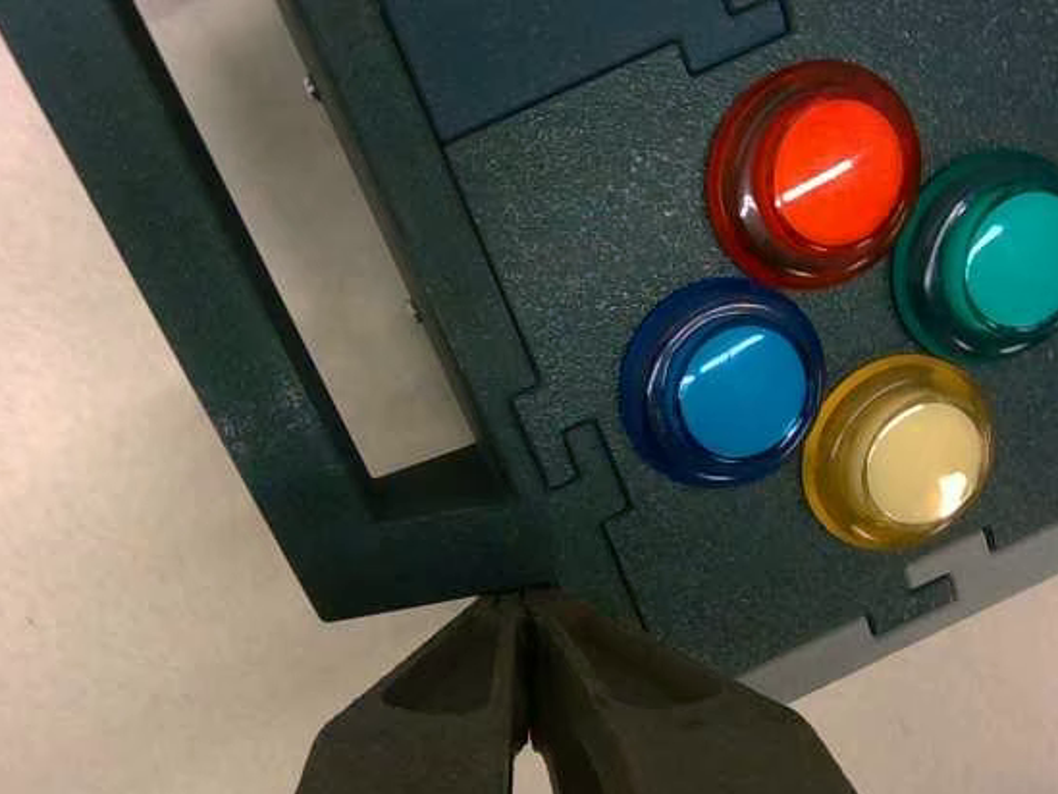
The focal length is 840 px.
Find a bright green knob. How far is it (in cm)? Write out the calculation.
Pixel: (991, 264)
Opposite edges: (991, 153), (991, 355)
Apparent size = 355 - 153 = 202 px
Physical size ≈ 3.0 cm
Depth = focal length * physical size / apparent size = 840 * 3.0 / 202 = 12.5 cm
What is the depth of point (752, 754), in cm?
7.7
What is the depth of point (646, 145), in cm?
11.9
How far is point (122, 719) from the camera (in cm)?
21.8
